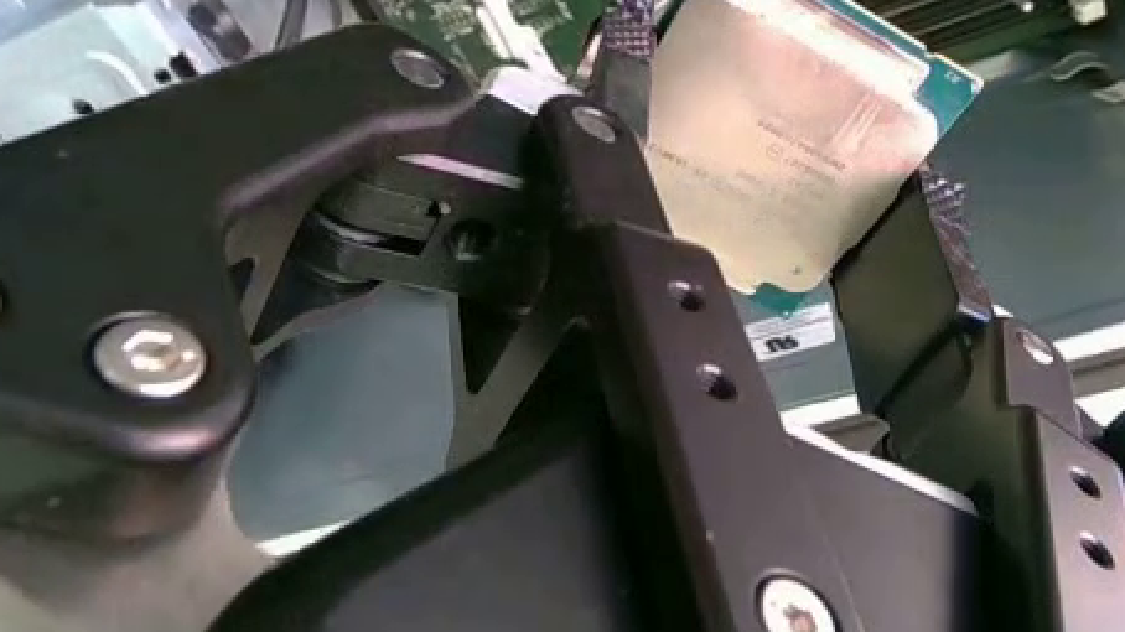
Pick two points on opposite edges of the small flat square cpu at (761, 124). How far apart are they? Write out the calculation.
Real span ≈ 4.3 cm
Edge pixels: (649, 56), (890, 204)
Span in pixels = sqrt((890 - 649)^2 + (204 - 56)^2) = 283 px
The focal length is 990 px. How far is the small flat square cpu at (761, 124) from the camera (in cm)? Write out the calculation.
Distance = focal length * real span / span in pixels = 990 * 4.3 / 283 = 15.0 cm
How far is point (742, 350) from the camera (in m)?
0.084
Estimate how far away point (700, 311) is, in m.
0.086
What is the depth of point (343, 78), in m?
0.095
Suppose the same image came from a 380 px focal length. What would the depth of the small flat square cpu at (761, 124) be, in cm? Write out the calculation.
Distance = focal length * real span / span in pixels = 380 * 4.3 / 283 = 5.8 cm
